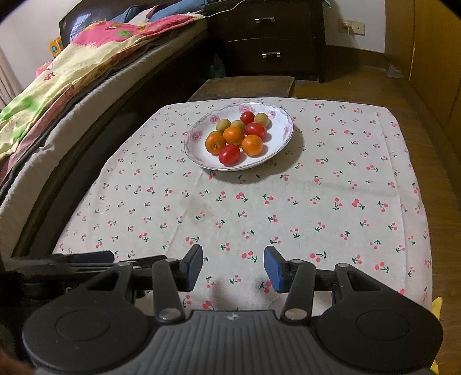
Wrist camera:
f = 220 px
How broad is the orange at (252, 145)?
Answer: 3.3 centimeters.
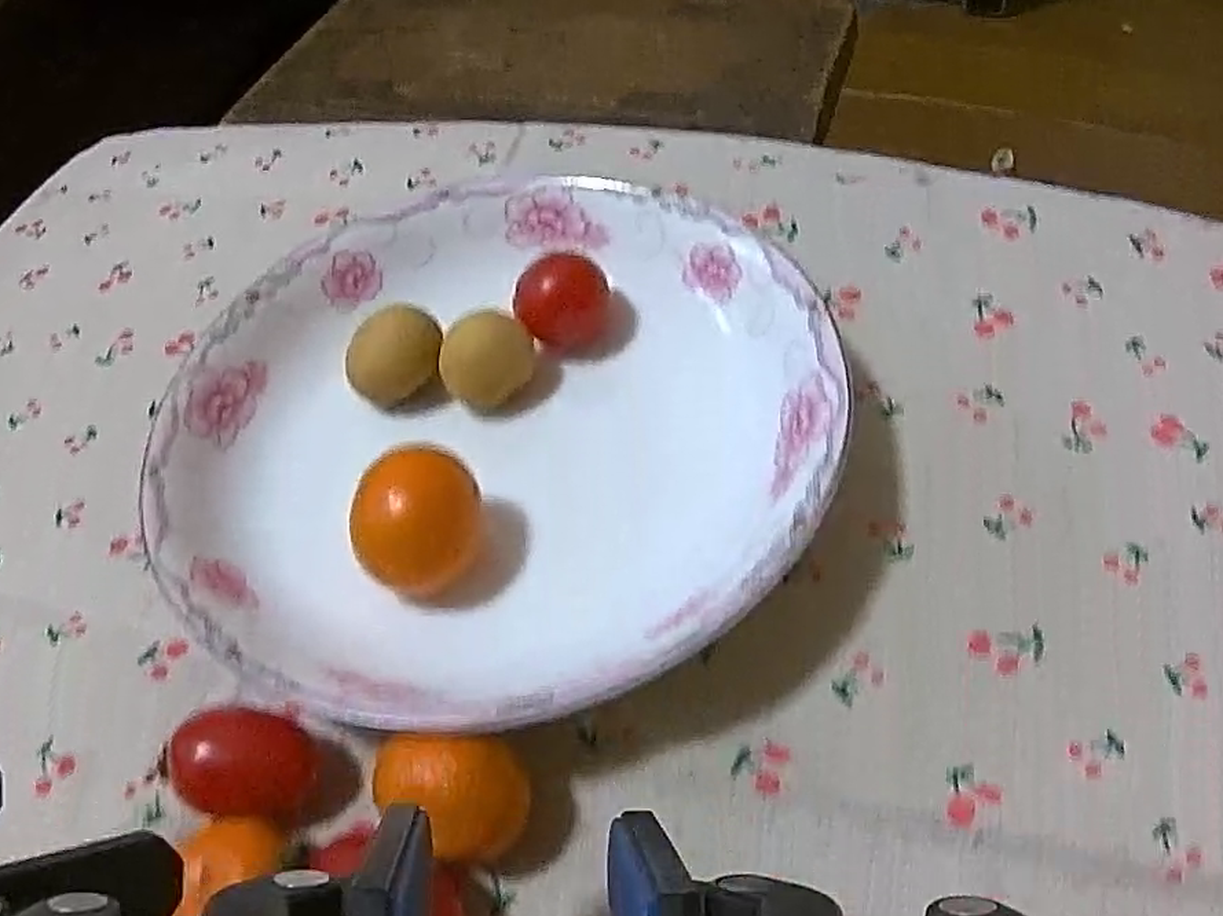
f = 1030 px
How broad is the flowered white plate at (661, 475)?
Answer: 18.1 centimeters.
